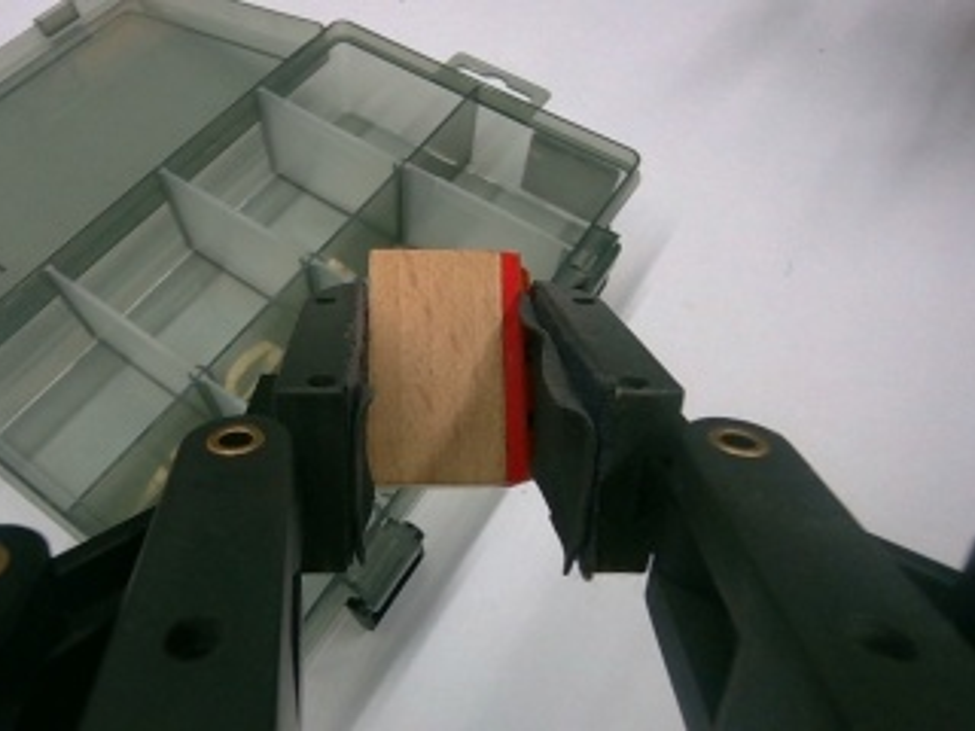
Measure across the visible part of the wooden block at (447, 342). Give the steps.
True size: about 3.2 cm
Endpoints: (447, 251), (447, 482)
Size in pixels = 482 - 251 = 231 px
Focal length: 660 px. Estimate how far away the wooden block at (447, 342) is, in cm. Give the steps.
Distance from the camera = focal length * true size / size in pixels = 660 * 3.2 / 231 = 9.1 cm
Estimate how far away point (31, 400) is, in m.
0.220
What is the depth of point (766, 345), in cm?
23.3
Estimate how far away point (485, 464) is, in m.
0.088
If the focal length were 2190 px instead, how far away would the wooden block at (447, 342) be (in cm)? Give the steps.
Distance from the camera = focal length * true size / size in pixels = 2190 * 3.2 / 231 = 30.3 cm
